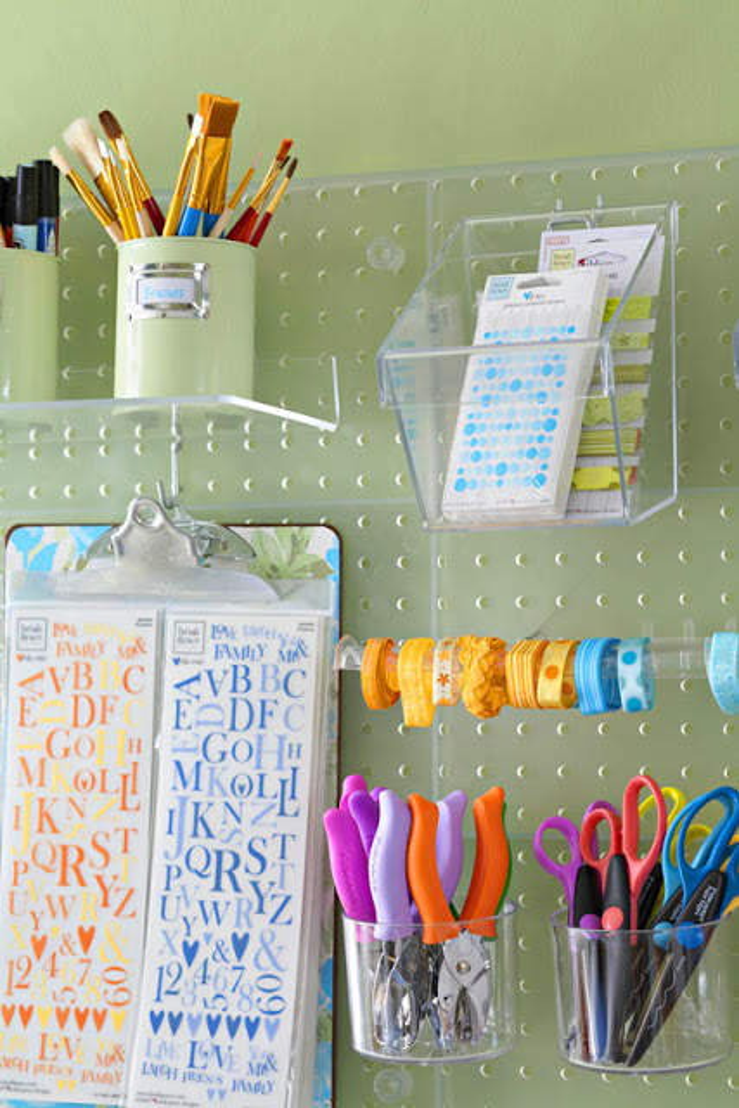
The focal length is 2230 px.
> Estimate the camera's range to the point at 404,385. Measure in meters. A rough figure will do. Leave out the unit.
1.4
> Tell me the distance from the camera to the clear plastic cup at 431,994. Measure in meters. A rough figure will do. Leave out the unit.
1.4
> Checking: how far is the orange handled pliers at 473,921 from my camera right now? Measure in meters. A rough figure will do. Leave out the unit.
1.4
